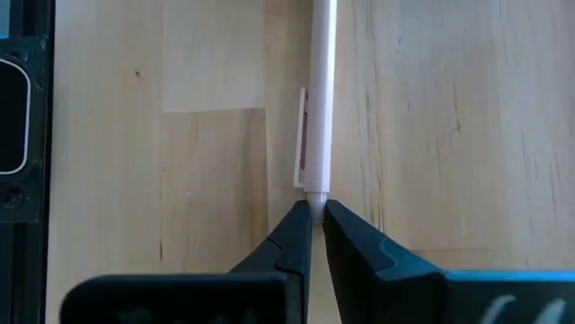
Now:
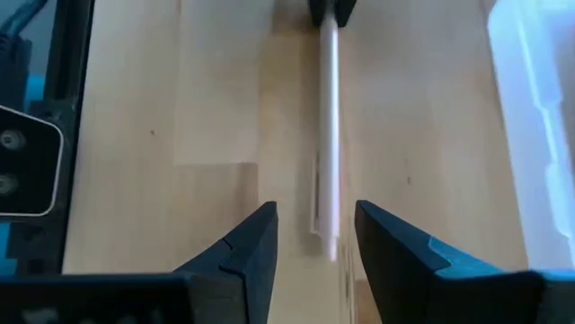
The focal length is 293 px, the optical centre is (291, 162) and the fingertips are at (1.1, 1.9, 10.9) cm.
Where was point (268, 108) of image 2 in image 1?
[275, 39]
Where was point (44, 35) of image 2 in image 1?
out of view
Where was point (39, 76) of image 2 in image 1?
out of view
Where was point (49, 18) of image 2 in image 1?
out of view
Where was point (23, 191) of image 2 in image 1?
out of view
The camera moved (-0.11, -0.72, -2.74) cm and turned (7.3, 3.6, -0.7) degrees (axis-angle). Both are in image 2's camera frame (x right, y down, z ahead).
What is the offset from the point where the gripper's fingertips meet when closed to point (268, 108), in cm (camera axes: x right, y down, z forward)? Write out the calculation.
Same point in image 1: (275, 39)
Lens distortion: small
With the camera's turn undone = (275, 39) rotated by (-7.3, -3.6, 0.7) degrees = (259, 80)
Parallax in y = 80 − 108 = -28 px
Pixels from centre = 80 − 162 = -82 px
Depth = (focal length × move down − pixels from centre × move ahead) / parallax = (293 × (-0.72) − (-82) × (-2.74)) / (-28) = (-210.96 − 224.68) / (-28) = -435.64 / (-28) = 15.6 cm
Right of the camera = (x − centre x) × depth / focal length = (268 − 291) × 15.6 / 293 = -1.2 cm
Down from the camera = (y − centre y) × depth / focal length = (108 − 162) × 15.6 / 293 = -2.9 cm
From the fingertips = (right, down, depth) − fingertips = (-1.2, -2.9, 15.6) − (1.1, 1.9, 10.9) = (-2.3, -4.8, 4.7) cm
If I closed now, would that point be between the fingertips? no
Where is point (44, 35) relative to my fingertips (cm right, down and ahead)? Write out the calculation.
Same point in image 1: out of view, so can't triangulate
Estimated depth ≈ 15.3 cm
Right of the camera ≈ -13.1 cm
Down from the camera ≈ -6.7 cm
From the fingertips = (right, down, depth) − fingertips = (-13.1, -6.7, 15.3) − (1.1, 1.9, 10.9) = (-14.2, -8.6, 4.4) cm
If I closed now, would that point be between the fingertips? no
